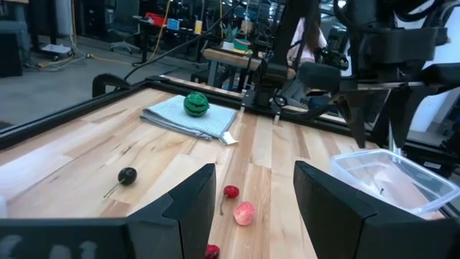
Query: If a text caption were centered exactly between the dark cherry at pixel (x=127, y=176) and the red cherry at pixel (x=230, y=192), on which side of the caption would the dark cherry at pixel (x=127, y=176) be: left or right?
Result: left
Query: When passing the red cherry at pixel (x=230, y=192) over to the dark cherry at pixel (x=127, y=176), does the object travel leftward in the photo?
Result: yes
